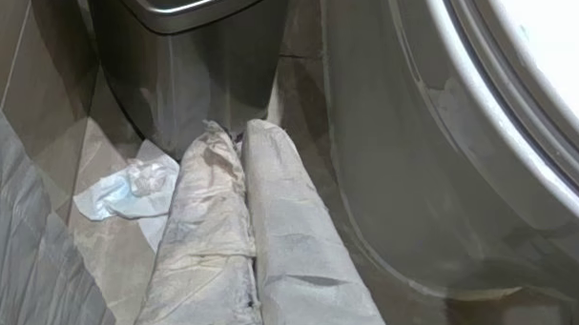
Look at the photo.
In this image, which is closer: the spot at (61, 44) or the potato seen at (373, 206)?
This photo doesn't show any potato.
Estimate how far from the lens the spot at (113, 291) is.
Estimated at 0.709 meters.
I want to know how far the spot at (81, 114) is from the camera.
Roughly 0.778 meters from the viewpoint.
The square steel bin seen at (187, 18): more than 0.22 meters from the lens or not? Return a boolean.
true
